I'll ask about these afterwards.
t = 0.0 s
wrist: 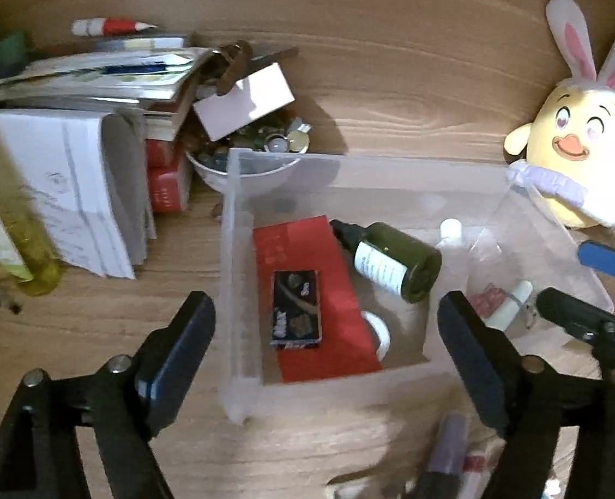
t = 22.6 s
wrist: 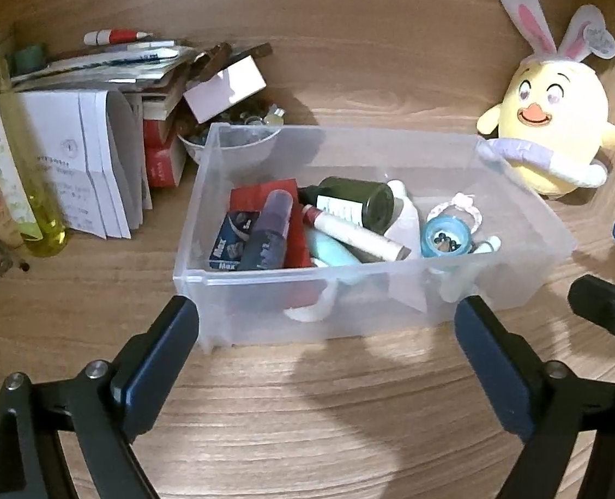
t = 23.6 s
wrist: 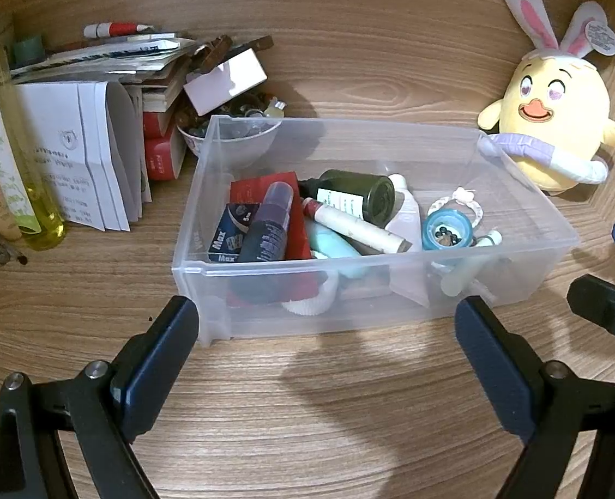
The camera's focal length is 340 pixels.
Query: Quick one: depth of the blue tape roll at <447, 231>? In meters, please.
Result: Around 0.250 meters.
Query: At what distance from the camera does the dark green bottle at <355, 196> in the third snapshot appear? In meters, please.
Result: Around 0.237 meters.
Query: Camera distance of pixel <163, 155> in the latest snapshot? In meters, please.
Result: Around 0.276 meters.
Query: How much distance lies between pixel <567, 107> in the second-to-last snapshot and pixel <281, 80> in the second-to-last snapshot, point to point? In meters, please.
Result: Around 0.330 meters.
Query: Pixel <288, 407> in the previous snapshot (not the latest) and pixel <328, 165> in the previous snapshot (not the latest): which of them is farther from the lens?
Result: Pixel <328, 165> in the previous snapshot (not the latest).
